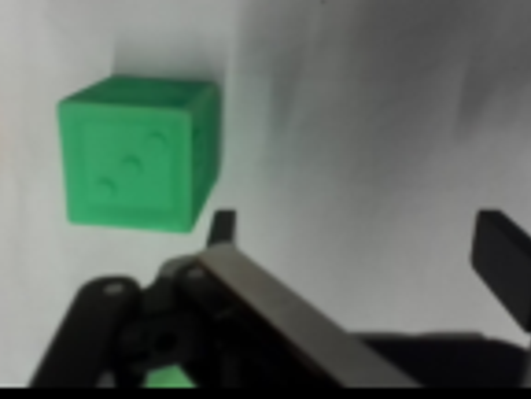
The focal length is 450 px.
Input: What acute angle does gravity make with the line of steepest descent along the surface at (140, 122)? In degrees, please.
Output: 89
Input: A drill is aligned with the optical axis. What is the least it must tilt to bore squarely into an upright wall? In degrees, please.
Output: 66
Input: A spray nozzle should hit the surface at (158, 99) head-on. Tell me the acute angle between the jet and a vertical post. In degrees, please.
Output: 86
